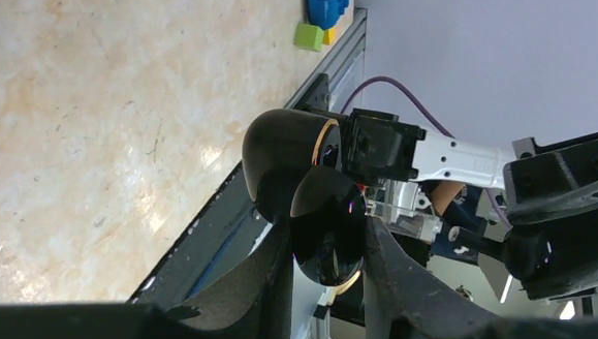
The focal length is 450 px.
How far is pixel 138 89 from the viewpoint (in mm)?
299

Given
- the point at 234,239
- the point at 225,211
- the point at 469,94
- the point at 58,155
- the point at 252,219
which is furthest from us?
the point at 469,94

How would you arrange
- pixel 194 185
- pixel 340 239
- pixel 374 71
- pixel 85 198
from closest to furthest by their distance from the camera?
pixel 340 239, pixel 85 198, pixel 194 185, pixel 374 71

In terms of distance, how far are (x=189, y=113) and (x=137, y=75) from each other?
0.224 ft

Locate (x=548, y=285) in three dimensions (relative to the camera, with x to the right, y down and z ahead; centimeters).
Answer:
(8.0, 3.7, 13.6)

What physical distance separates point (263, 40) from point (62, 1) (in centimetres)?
23.5

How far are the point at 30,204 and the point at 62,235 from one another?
32 millimetres

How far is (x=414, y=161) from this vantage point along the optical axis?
1.668 ft

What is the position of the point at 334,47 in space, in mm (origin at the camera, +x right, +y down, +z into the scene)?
(53, -182, 659)

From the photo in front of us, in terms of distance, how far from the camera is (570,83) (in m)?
0.696

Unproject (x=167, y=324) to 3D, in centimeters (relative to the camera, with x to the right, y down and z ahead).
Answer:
(-1.1, 1.4, 4.0)

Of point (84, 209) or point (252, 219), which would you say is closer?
point (84, 209)

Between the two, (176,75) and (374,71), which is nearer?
(176,75)

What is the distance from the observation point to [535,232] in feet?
0.464

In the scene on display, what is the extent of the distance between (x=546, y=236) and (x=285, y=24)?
1.299ft

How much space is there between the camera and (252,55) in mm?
433

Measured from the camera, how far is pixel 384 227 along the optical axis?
0.438 ft

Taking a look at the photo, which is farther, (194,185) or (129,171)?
(194,185)

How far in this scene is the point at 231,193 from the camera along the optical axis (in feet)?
1.490

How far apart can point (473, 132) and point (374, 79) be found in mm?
215

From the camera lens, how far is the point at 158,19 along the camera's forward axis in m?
0.300

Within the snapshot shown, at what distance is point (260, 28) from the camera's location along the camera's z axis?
17.16 inches

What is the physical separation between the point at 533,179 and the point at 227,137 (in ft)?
0.952
